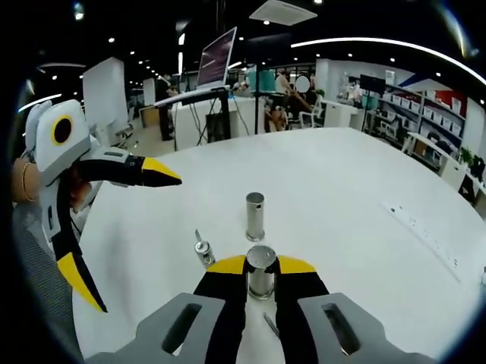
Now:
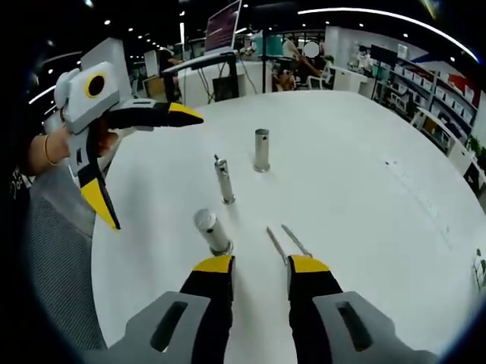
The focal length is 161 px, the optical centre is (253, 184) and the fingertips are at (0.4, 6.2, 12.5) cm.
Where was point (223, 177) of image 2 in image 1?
[205, 262]
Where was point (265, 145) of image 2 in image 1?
[259, 214]
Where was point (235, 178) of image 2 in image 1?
[223, 252]
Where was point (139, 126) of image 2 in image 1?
[112, 181]
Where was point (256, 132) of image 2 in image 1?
[248, 198]
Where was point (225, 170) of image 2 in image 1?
[208, 255]
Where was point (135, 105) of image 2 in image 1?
[106, 156]
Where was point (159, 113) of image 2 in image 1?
[131, 170]
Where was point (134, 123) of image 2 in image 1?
[107, 177]
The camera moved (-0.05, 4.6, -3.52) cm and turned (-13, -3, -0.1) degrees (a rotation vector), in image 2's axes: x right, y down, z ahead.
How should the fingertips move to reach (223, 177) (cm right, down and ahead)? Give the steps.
Same point in image 1: (205, 262)
Lens distortion: too large to triangulate
Depth by eye ≈ 17.3 cm
Right of the camera ≈ -3.3 cm
Down from the camera ≈ -0.9 cm
Offset = (right, down, depth) − fingertips = (-3.3, -0.9, 17.3) − (0.4, 6.2, 12.5) = (-3.7, -7.1, 4.8) cm
Between the fingers? no
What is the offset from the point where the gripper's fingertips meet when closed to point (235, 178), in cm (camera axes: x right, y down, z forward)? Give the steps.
Same point in image 1: (223, 252)
Lens distortion: too large to triangulate
Depth by eye ≈ 23.9 cm
Right of the camera ≈ -2.8 cm
Down from the camera ≈ -1.0 cm
Offset = (right, down, depth) − fingertips = (-2.8, -1.0, 23.9) − (0.4, 6.2, 12.5) = (-3.2, -7.2, 11.4) cm
Between the fingers? no
